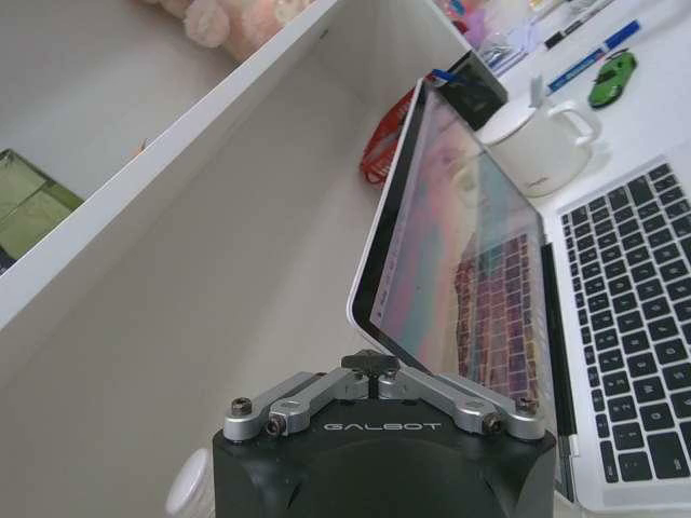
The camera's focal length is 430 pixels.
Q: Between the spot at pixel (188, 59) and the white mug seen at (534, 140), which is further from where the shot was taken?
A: the spot at pixel (188, 59)
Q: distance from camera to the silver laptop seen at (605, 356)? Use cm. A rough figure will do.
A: 31 centimetres
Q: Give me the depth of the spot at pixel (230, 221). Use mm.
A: 527 millimetres
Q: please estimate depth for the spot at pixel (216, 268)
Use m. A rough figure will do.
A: 0.49 metres
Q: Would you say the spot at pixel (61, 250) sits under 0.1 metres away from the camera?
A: no
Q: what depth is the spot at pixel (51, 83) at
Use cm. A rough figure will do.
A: 51 centimetres
